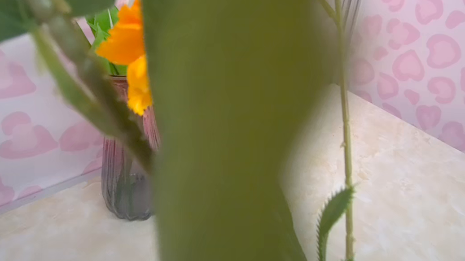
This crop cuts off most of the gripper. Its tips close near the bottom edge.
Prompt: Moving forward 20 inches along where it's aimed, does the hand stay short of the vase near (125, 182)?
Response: No

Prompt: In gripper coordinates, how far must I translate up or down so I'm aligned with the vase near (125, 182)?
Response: 8.0 inches down

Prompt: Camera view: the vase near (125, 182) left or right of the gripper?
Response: left

